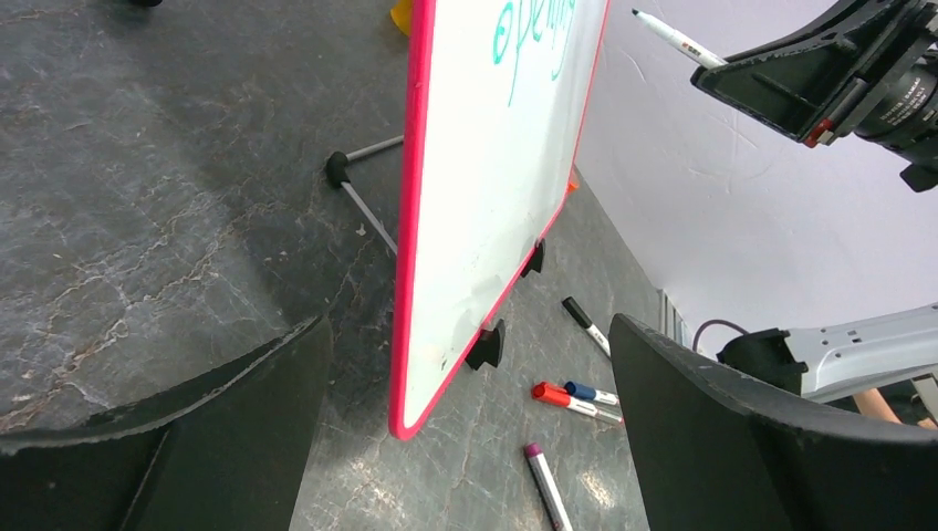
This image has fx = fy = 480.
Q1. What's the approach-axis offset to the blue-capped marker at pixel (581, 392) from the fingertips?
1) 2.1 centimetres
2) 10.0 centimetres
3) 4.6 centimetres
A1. 2

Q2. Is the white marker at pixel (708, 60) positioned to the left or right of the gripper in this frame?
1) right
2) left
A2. 1

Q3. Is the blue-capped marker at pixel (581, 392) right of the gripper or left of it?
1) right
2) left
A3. 1

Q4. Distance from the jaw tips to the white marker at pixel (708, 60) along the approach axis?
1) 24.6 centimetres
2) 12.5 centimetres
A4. 1

